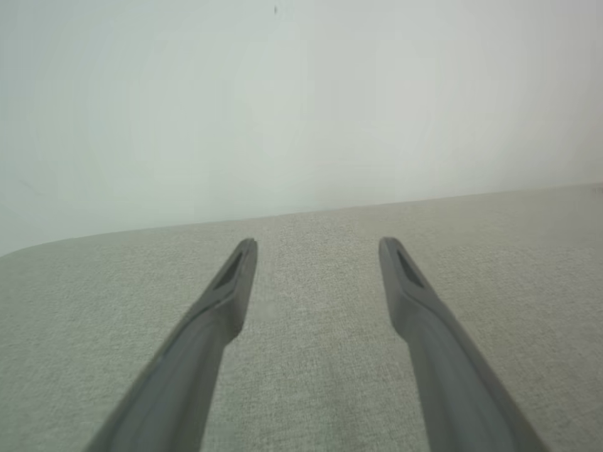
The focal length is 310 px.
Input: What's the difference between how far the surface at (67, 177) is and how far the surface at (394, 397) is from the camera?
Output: Approx. 33.0 cm
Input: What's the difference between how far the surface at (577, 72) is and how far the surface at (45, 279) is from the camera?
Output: Approx. 21.9 cm
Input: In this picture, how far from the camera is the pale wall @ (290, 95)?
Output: Approx. 48.8 cm
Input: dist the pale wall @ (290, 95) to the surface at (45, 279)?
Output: Approx. 39.8 cm
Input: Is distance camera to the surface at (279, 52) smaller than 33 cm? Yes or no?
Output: No
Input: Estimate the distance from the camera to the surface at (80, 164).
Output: Approx. 49.2 cm
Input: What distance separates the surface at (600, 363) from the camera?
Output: Approx. 17.4 cm
